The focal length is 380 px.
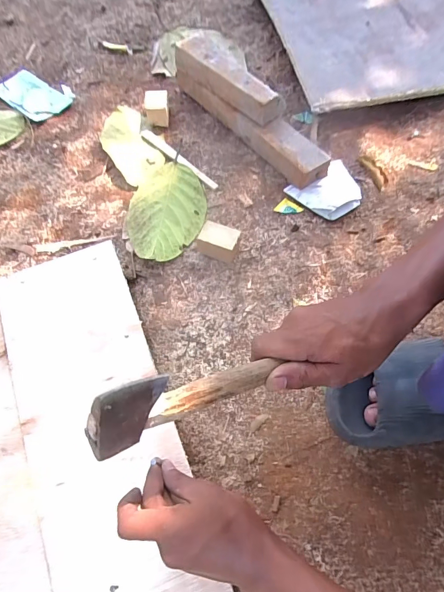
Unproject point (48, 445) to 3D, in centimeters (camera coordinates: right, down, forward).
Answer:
(-18.9, 16.3, 38.8)

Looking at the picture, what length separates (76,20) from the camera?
2.848 feet

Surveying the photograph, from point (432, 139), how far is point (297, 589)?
700 mm

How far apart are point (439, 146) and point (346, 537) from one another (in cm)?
62.3

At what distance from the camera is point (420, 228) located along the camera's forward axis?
59.6 cm

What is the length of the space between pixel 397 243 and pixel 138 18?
0.74m

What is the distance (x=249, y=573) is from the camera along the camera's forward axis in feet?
0.94

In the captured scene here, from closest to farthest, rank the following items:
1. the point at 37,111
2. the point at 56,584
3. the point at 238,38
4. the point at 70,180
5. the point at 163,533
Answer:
1. the point at 163,533
2. the point at 56,584
3. the point at 70,180
4. the point at 37,111
5. the point at 238,38

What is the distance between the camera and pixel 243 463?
1.442 feet

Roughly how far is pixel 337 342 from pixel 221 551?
190 mm

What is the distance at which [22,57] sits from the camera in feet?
2.69

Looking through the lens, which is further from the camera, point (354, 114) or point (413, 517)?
point (354, 114)

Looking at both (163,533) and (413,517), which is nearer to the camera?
(163,533)

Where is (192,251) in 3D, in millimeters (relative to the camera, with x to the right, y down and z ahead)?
(-45, -65, 582)

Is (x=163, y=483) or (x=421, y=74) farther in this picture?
(x=421, y=74)

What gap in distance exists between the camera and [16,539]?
346mm

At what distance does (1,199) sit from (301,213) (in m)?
0.50

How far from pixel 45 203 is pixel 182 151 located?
0.25 meters

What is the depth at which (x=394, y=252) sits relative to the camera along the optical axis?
0.58 metres

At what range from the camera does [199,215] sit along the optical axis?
61.3 cm

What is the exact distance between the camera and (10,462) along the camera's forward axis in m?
0.38

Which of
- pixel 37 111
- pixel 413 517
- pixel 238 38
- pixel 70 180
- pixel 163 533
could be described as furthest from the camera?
pixel 238 38

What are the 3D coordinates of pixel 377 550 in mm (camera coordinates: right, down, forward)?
(170, 279, 396)
